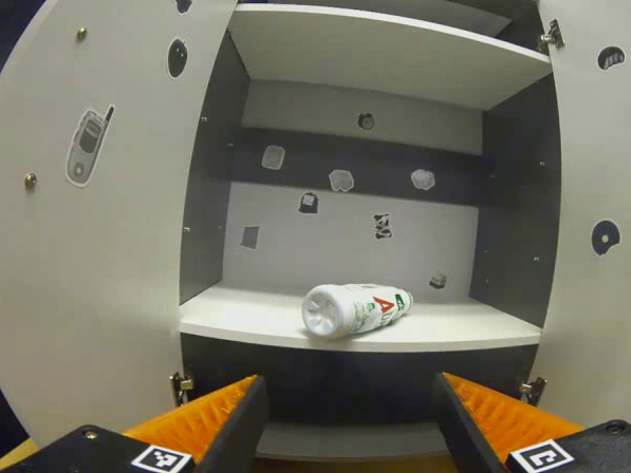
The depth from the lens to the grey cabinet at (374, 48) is 43.0 cm.
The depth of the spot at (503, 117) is 53.4 cm.
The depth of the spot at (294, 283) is 68.2 cm.
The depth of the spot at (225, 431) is 10.0 cm.
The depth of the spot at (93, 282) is 23.4 cm.
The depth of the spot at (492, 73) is 43.6 cm.
